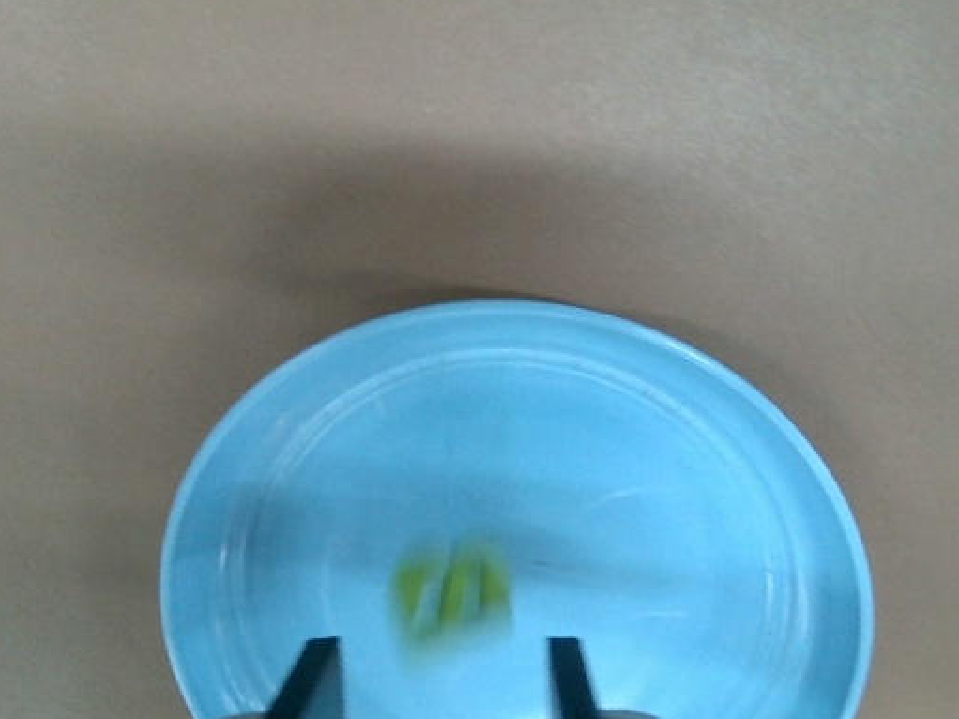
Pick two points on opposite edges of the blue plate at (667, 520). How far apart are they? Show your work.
Real span: about 18.9 cm
Edges: (176, 669), (829, 475)
Apparent span = sqrt((829 - 176)^2 + (669 - 475)^2) = 681 px
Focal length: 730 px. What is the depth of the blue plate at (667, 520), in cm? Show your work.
Depth = focal length * real span / apparent span = 730 * 18.9 / 681 = 20.3 cm
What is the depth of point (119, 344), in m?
0.208
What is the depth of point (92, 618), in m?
0.240
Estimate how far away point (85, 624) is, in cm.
24.1
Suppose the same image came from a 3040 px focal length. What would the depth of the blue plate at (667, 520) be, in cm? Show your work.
Depth = focal length * real span / apparent span = 3040 * 18.9 / 681 = 84.4 cm
